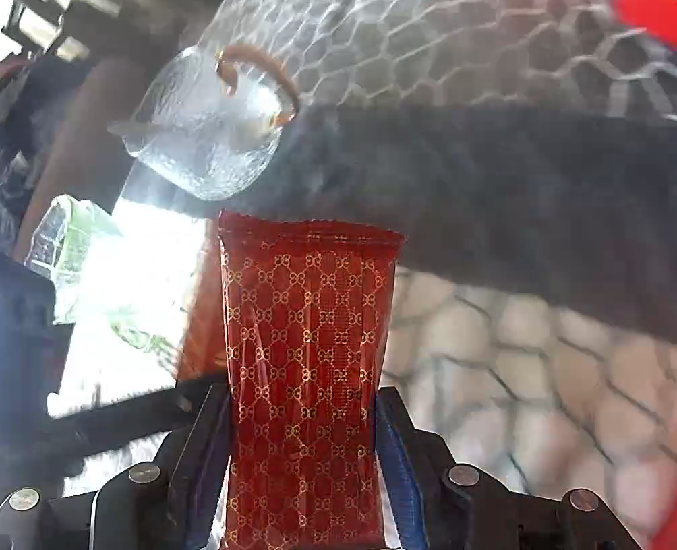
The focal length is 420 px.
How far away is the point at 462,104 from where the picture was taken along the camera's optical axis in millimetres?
187

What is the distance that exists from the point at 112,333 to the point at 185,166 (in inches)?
7.00

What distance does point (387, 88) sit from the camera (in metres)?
0.220

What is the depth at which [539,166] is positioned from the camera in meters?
0.155

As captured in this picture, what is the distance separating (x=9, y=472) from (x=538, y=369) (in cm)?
18.7

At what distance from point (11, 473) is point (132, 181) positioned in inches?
14.68

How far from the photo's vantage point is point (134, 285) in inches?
11.71

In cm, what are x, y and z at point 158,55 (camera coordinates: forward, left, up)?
(81.0, 40.8, 52.0)

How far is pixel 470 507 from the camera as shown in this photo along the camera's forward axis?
6.4 centimetres

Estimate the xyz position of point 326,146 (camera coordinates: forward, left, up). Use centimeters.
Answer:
(23.4, 0.6, 7.5)

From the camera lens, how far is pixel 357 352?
0.357 ft

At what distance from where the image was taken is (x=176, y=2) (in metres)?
1.043

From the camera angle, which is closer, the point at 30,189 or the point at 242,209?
the point at 242,209

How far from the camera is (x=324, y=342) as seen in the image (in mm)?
107

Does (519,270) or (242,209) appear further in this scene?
(242,209)

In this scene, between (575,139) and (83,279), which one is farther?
(83,279)

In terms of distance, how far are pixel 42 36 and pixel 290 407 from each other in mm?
1429

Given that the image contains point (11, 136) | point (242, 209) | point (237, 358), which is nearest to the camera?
point (237, 358)

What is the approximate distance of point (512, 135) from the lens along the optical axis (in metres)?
0.166

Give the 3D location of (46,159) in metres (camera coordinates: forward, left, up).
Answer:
(0.752, 0.657, 0.273)

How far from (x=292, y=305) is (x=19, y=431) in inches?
4.15

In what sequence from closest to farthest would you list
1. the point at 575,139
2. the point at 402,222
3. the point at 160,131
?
1. the point at 575,139
2. the point at 402,222
3. the point at 160,131

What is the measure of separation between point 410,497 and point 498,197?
0.423 feet
